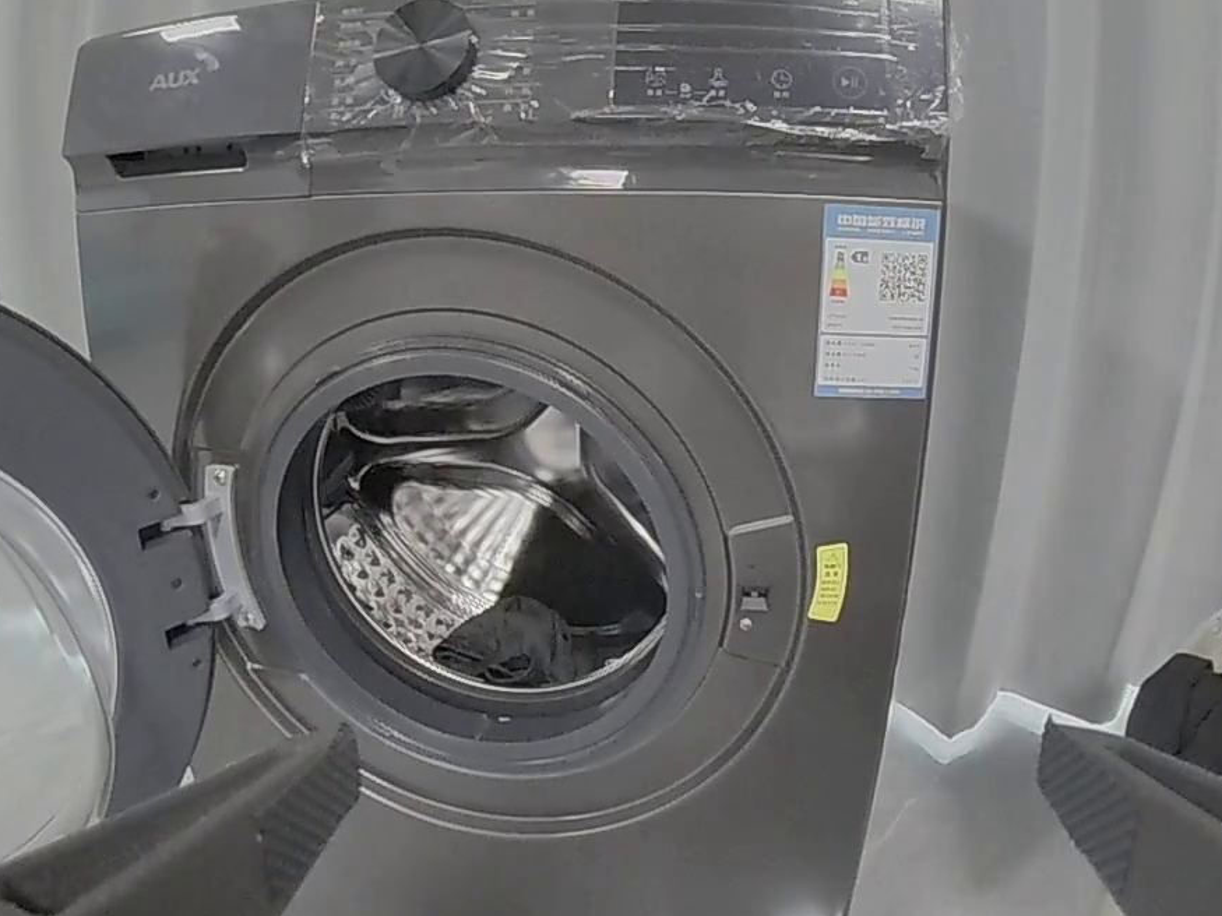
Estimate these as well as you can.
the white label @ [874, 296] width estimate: 6.7 centimetres.
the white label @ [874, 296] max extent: 11.1 centimetres.
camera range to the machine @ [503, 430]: 75.9 centimetres.
